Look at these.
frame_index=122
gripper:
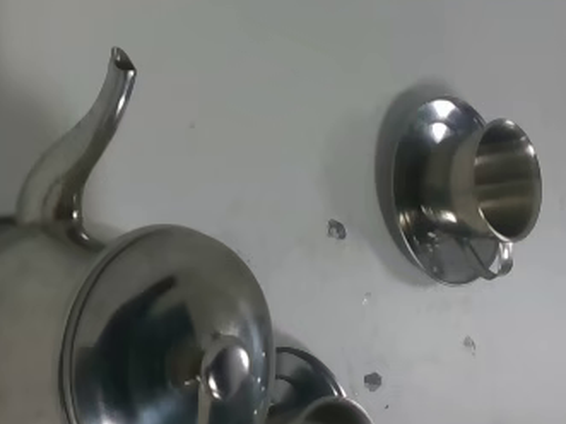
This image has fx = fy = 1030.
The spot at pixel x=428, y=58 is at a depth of 52.9 centimetres.
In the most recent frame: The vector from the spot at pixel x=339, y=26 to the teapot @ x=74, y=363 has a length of 26.8 centimetres.
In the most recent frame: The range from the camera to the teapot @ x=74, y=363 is 25.6 centimetres.
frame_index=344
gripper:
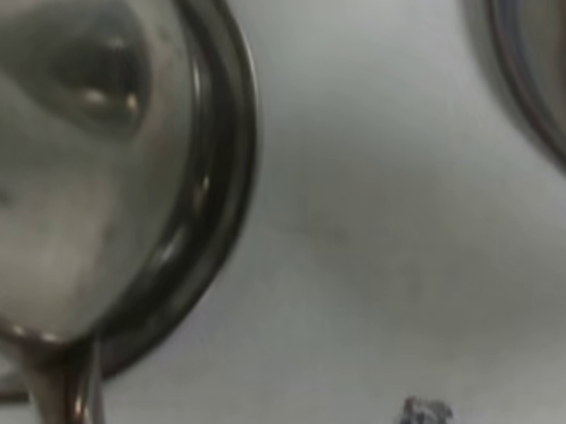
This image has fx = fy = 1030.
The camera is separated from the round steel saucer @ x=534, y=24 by 16.9 centimetres.
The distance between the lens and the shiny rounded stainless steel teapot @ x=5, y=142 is 10.7 centimetres.
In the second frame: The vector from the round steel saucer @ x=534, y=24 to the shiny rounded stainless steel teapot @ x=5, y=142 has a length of 9.5 centimetres.
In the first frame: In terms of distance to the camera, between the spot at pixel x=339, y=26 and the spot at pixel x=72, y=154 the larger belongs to the spot at pixel x=339, y=26.
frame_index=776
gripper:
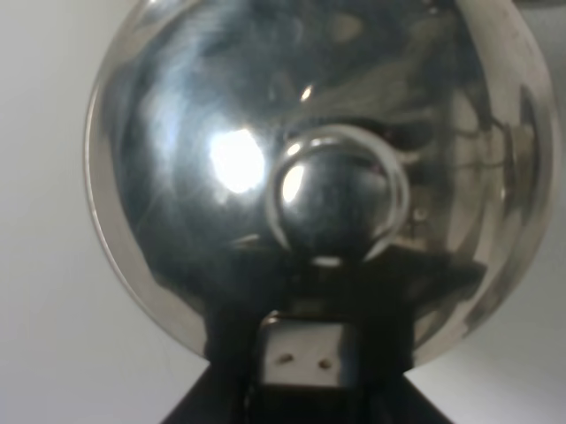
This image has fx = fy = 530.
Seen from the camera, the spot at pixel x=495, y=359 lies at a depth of 19.7 centimetres.
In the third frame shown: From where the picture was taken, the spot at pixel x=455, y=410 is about 22.5 centimetres away.
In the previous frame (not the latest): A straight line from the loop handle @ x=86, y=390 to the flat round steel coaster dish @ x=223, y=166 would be 4.5 centimetres long.
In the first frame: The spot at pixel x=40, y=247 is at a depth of 28.8 centimetres.
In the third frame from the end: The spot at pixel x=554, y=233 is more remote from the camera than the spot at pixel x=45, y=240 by 31.1 centimetres.
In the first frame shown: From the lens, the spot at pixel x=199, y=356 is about 26.8 centimetres away.
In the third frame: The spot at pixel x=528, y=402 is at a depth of 19.0 centimetres.
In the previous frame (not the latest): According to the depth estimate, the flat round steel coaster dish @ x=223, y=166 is 17.6 centimetres from the camera.
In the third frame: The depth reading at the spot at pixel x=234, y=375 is 9.6 centimetres.
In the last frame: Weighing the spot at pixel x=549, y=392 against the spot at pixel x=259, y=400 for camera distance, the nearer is the spot at pixel x=259, y=400.
